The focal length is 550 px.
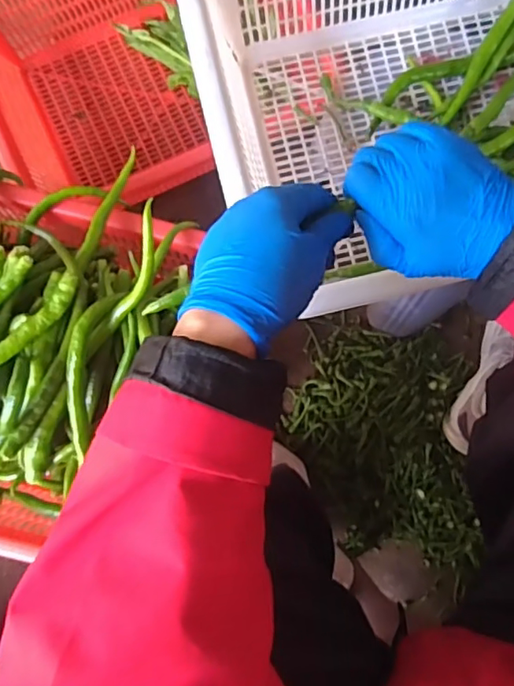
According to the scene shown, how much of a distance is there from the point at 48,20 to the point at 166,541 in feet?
2.88

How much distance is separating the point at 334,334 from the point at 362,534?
0.29 metres

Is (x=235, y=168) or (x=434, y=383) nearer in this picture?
(x=235, y=168)

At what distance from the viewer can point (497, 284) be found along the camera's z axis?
0.31 metres

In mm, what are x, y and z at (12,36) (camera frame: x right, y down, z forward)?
(-348, -443, 848)

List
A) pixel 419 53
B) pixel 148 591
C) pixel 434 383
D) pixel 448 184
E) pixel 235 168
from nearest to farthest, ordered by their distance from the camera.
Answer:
pixel 148 591 < pixel 448 184 < pixel 235 168 < pixel 419 53 < pixel 434 383

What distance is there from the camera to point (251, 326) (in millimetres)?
258

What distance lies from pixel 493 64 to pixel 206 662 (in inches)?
23.49

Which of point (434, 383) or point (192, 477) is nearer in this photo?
point (192, 477)

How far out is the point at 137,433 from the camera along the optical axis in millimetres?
250

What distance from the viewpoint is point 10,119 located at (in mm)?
825

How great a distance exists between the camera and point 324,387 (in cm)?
77.9

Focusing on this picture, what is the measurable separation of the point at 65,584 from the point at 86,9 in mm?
882

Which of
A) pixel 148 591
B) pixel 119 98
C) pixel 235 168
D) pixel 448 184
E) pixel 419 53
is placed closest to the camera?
pixel 148 591

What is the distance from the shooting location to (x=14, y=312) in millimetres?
536

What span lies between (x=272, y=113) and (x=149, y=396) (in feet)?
1.45

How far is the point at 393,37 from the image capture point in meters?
0.59

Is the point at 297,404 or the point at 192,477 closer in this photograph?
the point at 192,477

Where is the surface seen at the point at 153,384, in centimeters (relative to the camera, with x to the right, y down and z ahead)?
(-4.5, 1.9, 25.2)

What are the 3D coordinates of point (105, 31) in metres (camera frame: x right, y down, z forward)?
(-0.226, -0.475, 0.877)

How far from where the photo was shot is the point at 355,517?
0.75 metres

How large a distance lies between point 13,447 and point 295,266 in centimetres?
35.9

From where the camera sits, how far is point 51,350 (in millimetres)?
523
